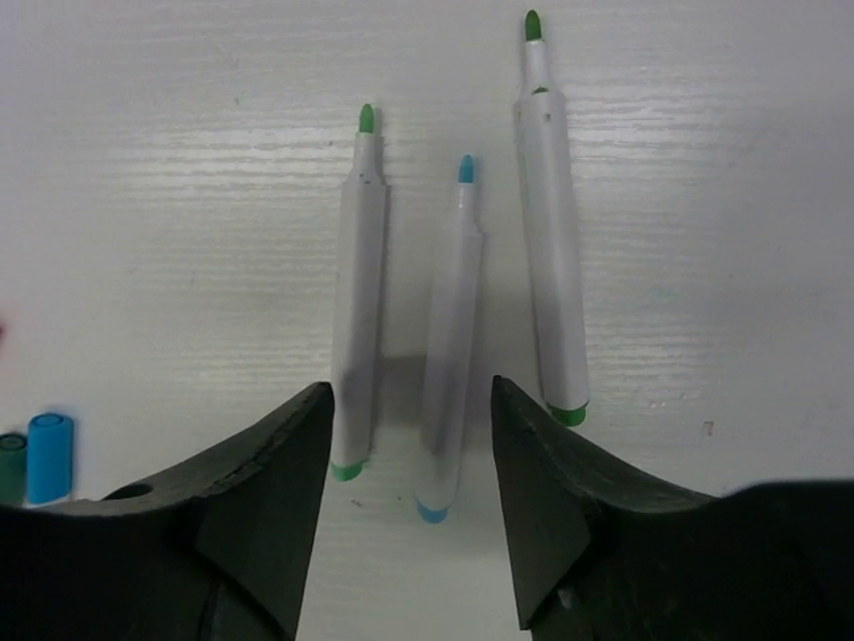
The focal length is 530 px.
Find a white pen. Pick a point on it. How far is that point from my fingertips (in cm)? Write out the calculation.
Where the fingertips would meet: at (410, 392), depth: about 14.9 cm
White pen: at (455, 277), depth: about 15.2 cm
Ahead = object depth - fingertip depth = 15.2 - 14.9 = 0.3 cm
Right of the fingertips: about 1.3 cm
Down from the fingertips: about -3.3 cm
Distance = sqrt(ahead^2 + right^2 + down^2) = sqrt(0.3^2 + 1.3^2 + (-3.3)^2) = 3.6 cm
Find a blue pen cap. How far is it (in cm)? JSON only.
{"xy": [51, 430], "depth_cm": 17.8}
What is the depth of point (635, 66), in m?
0.135
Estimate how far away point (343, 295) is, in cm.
15.7
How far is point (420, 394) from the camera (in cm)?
16.6
